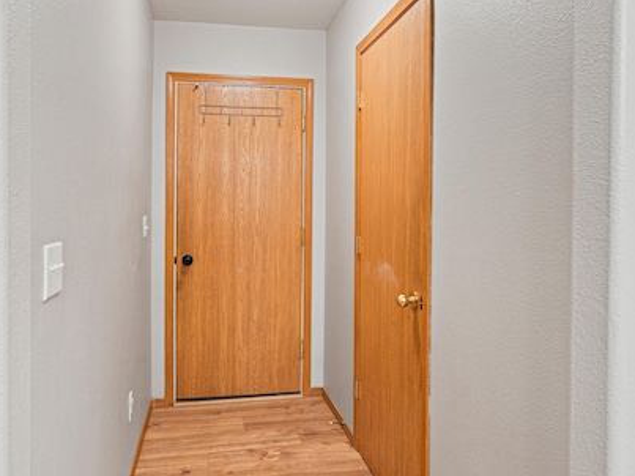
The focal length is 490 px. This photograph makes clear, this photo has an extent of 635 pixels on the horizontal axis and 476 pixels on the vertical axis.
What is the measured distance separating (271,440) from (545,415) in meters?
1.93

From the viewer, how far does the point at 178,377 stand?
10.8 ft

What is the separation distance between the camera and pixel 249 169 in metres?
3.27

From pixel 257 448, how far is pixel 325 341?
92 cm

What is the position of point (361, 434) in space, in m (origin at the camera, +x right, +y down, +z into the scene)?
(0.22, 1.00, 2.63)

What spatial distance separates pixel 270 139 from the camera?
10.8ft

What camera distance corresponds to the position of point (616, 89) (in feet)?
2.75

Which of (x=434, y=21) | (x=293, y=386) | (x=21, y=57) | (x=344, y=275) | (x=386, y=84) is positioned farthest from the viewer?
(x=293, y=386)

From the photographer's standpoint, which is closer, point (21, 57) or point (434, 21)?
point (21, 57)

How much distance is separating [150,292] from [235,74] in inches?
59.9

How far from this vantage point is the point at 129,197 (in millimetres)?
2238

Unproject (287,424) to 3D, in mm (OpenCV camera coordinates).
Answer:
(-185, 1103, 3010)

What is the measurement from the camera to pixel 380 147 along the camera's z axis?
2267 millimetres

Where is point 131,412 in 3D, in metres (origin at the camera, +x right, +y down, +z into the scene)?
(-0.89, 0.82, 2.36)

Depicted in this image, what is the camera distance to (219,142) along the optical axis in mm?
3212

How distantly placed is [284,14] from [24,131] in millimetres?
2488

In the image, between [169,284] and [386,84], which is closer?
[386,84]

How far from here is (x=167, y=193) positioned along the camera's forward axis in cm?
315

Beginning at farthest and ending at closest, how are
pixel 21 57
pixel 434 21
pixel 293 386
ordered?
1. pixel 293 386
2. pixel 434 21
3. pixel 21 57

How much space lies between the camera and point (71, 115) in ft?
3.99

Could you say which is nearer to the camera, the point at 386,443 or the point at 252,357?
the point at 386,443

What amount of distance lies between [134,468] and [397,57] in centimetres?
229

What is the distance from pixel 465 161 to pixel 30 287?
1.21 meters
